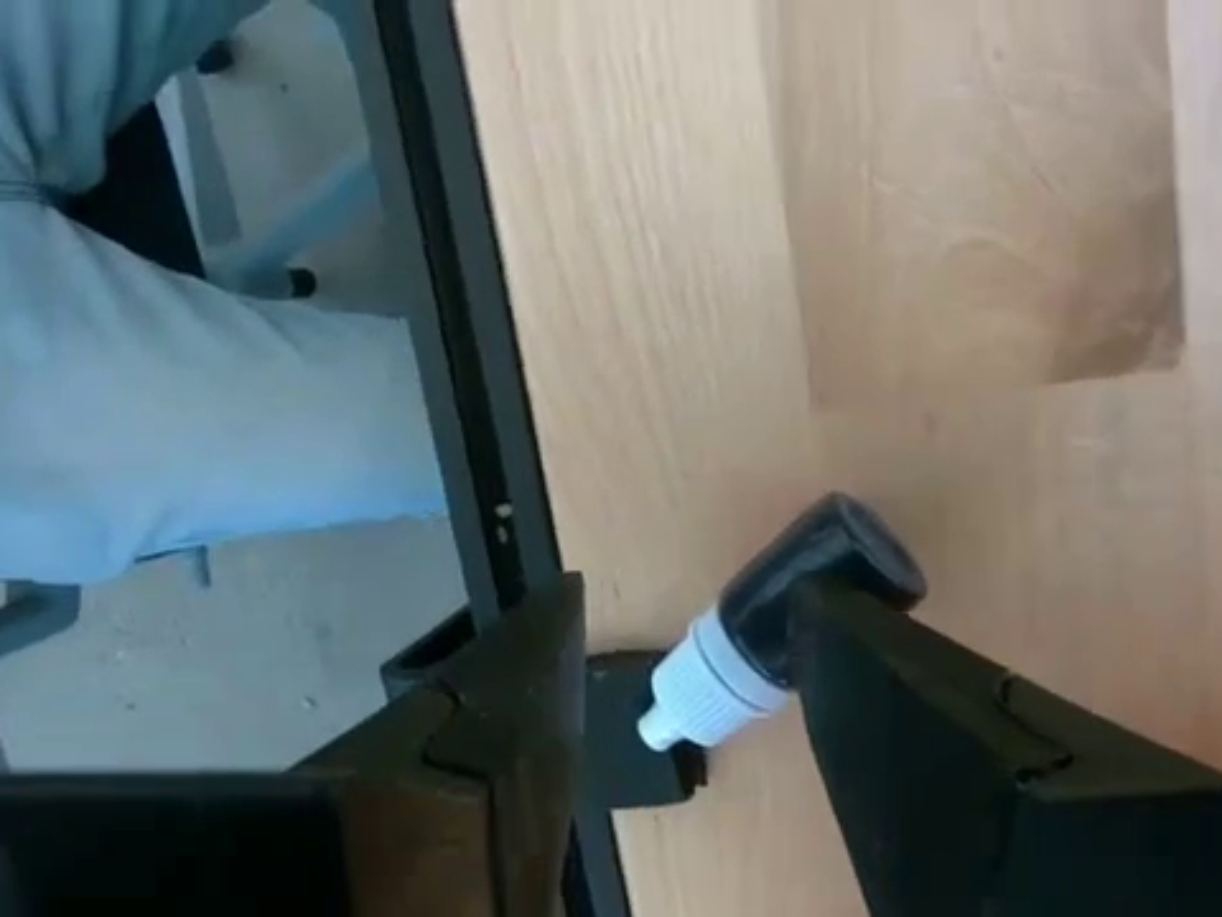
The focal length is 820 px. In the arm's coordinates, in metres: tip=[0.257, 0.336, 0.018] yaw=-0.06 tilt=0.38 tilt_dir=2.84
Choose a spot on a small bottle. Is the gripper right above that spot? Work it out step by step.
Small bottle: at (770, 632)
Going straight down, the gripper lands at: (707, 570)
Offset right in the image ≈ 0.012 m
Offset up in the image ≈ -0.001 m
Image right, in the arm's axes = (cos(yaw), sin(yaw)) = (cos(-0.06), sin(-0.06)) = (0.998, -0.060)
Image up, in the arm's axes = (-sin(yaw), cos(yaw)) = (0.060, 0.998)
Move = offset right * image right + offset up * image up = 0.012 * (0.998, -0.060) + (-0.001) * (0.060, 0.998) = (0.012, -0.002) m
Target = tip + move = (0.257, 0.336) + (0.012, -0.002) = (0.269, 0.334) m
Length of the move = sqrt(0.012^2 + (-0.002)^2) = 0.012 m
Lined up (within 0.02 m)? 0.012 < 0.02, so yes
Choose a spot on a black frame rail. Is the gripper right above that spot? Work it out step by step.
Black frame rail: at (467, 383)
Going straight down, the gripper lands at: (707, 570)
Offset right in the image ≈ -0.038 m
Offset up in the image ≈ 0.025 m
Image right, in the arm's axes = (cos(yaw), sin(yaw)) = (cos(-0.06), sin(-0.06)) = (0.998, -0.060)
Image up, in the arm's axes = (-sin(yaw), cos(yaw)) = (0.060, 0.998)
Move = offset right * image right + offset up * image up = -0.038 * (0.998, -0.060) + 0.025 * (0.060, 0.998) = (-0.036, 0.027) m
Target = tip + move = (0.257, 0.336) + (-0.036, 0.027) = (0.221, 0.363) m
Length of the move = sqrt((-0.036)^2 + 0.027^2) = 0.045 m
Lined up (within 0.02 m)? 0.045 >= 0.02, so no
